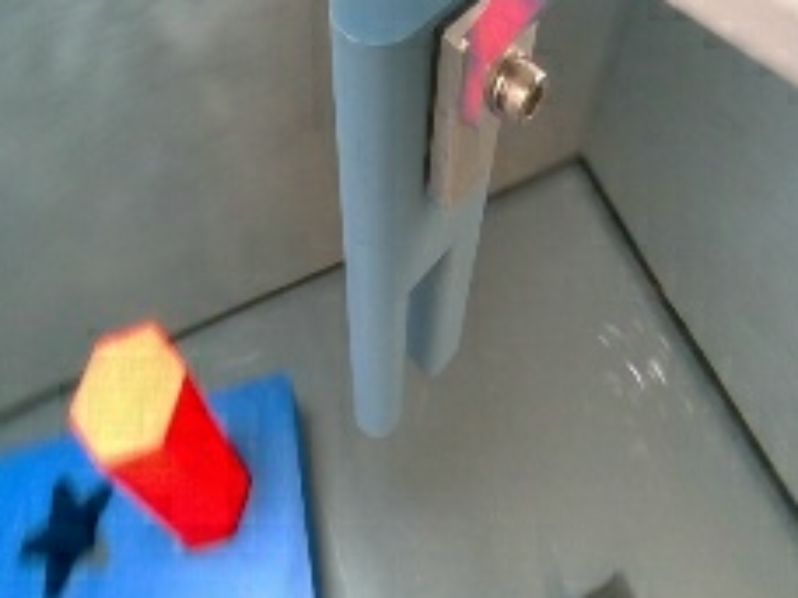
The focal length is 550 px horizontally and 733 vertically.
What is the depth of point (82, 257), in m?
0.342
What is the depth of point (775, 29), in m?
0.064
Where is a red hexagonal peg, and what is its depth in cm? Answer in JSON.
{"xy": [138, 410], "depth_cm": 19.3}
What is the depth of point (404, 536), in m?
0.317
